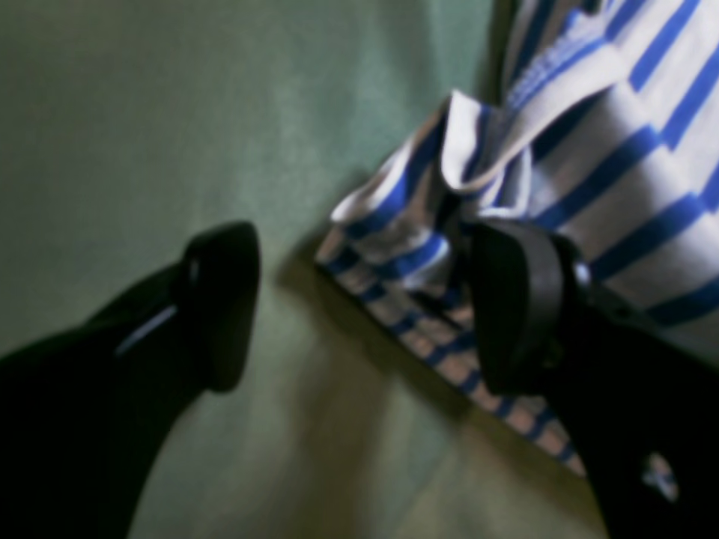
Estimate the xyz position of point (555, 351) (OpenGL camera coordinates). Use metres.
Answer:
(0.040, -0.017, -0.081)

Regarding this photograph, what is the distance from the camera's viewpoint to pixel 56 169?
0.399 feet

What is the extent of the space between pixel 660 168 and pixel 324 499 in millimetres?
147

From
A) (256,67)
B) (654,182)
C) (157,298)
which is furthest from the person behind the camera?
(256,67)

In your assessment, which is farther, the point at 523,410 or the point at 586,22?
the point at 523,410

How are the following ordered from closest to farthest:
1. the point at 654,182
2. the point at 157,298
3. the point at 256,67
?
1. the point at 157,298
2. the point at 654,182
3. the point at 256,67

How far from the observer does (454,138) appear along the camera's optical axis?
110mm

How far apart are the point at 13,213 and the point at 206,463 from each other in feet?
0.31

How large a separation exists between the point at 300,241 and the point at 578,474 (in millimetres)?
147

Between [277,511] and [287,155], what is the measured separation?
12.1 centimetres

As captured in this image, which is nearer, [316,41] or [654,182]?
[654,182]

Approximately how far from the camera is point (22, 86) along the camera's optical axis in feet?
0.39

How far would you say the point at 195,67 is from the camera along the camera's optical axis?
131 mm

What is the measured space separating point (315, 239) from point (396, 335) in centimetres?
4.4

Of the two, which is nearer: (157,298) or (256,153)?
(157,298)

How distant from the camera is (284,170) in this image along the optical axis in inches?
5.43

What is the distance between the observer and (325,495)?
0.14 meters

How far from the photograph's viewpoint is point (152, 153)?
0.420ft

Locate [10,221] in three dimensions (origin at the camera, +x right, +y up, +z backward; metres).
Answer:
(-0.101, 0.014, -0.119)

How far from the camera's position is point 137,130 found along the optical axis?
0.417 feet

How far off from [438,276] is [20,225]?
0.12 m

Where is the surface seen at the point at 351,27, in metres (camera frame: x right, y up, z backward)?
(-0.003, 0.085, -0.143)

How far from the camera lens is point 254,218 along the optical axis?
0.445 ft
